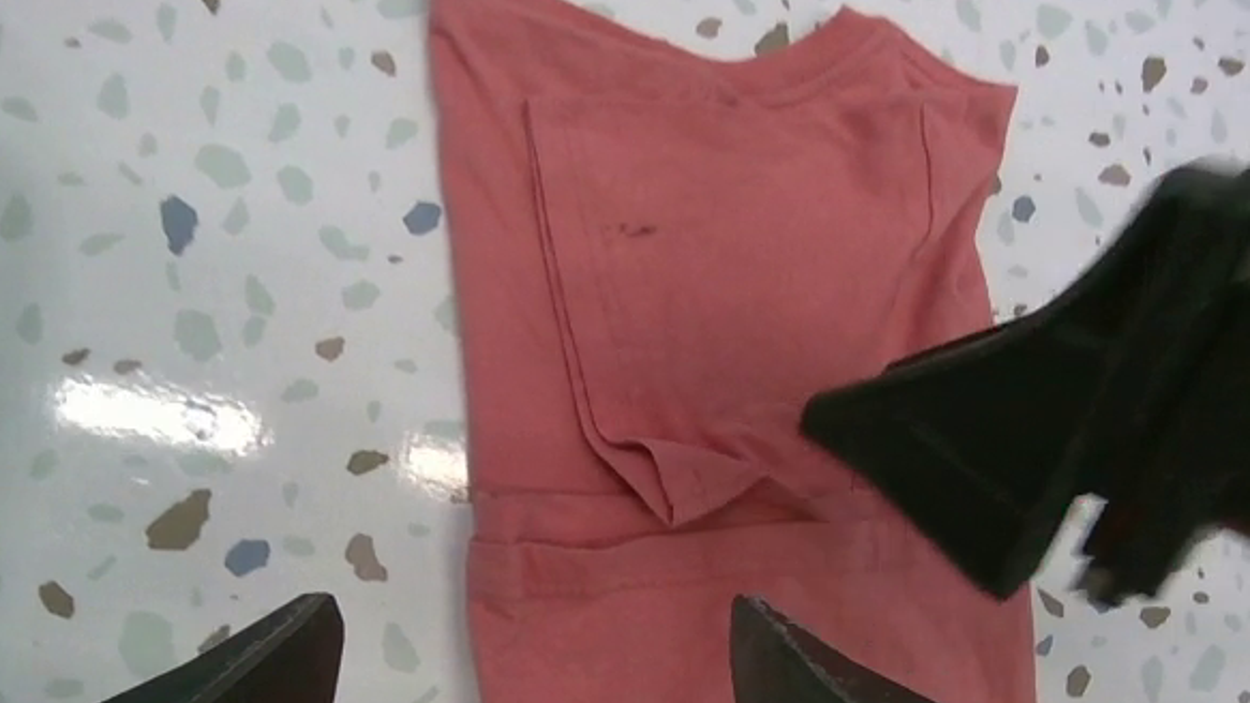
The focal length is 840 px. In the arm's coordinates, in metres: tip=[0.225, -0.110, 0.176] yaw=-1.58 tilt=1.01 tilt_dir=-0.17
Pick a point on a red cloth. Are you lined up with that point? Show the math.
Red cloth: at (700, 243)
Going straight down, the gripper lands at: (437, 605)
Error right in the image ≈ 0.107 m
Error up in the image ≈ 0.154 m
Image right, in the arm's axes = (cos(yaw), sin(yaw)) = (cos(-1.58), sin(-1.58)) = (-0.009, -1.000)
Image up, in the arm's axes = (-sin(yaw), cos(yaw)) = (1.000, -0.009)
Move = error right × image right + error up × image up = 0.107 × (-0.009, -1.000) + 0.154 × (1.000, -0.009) = (0.153, -0.108) m
New position = tip + move = (0.225, -0.110) + (0.153, -0.108) = (0.378, -0.218) m
Length of the move = √(0.153² + (-0.108)²) = 0.187 m
Lined up (within 0.02 m)? 0.187 ≥ 0.02, so no
